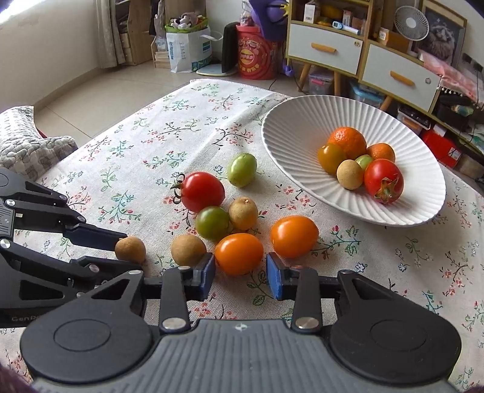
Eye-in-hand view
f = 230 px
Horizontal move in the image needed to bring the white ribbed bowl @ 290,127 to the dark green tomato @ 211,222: left.
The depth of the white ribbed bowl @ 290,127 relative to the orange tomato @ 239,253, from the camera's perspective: farther.
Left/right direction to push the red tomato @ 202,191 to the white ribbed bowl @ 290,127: right.
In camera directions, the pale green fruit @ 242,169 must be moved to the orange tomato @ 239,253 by 0.3 cm left, 6.5 cm down and 5.6 cm back.
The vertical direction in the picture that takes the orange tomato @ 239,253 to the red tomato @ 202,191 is up.
